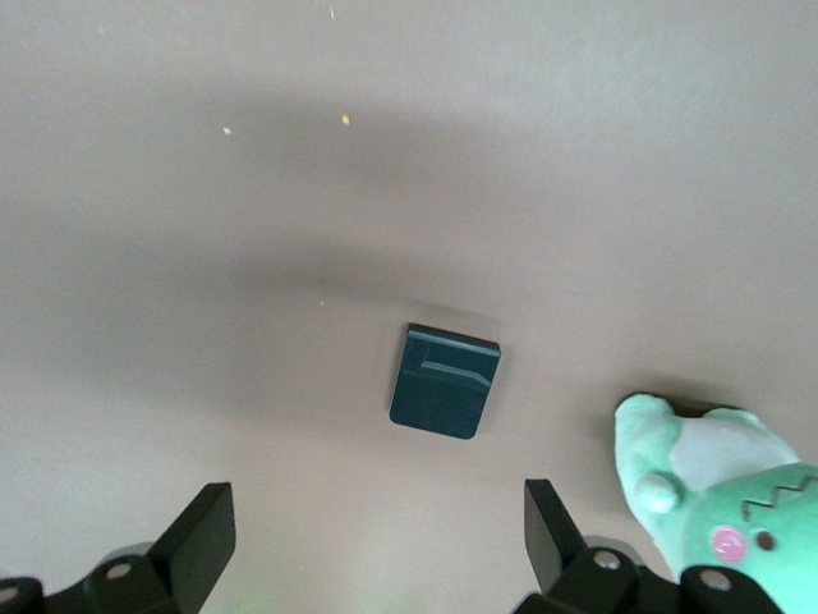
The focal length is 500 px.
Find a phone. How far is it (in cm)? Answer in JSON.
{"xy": [445, 383], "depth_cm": 37.1}
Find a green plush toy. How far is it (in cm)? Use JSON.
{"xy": [724, 486], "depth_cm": 26.1}
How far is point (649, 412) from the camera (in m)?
0.345
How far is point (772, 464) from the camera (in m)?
0.271
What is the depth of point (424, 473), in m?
0.423
